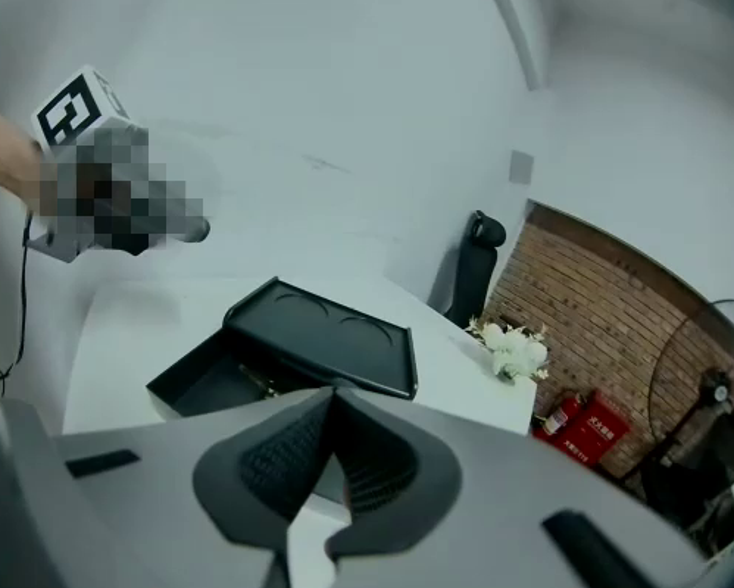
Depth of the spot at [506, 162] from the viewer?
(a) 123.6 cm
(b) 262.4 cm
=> (a) 123.6 cm
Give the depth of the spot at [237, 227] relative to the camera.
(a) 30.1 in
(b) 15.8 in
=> (b) 15.8 in
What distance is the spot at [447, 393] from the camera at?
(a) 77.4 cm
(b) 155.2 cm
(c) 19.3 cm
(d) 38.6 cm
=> (d) 38.6 cm
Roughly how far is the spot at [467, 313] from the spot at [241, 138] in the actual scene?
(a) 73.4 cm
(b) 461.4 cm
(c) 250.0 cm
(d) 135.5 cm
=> (d) 135.5 cm
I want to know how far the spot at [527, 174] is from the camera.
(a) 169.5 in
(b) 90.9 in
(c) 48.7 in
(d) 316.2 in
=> (c) 48.7 in
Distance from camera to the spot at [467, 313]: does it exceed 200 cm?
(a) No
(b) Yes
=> (a) No
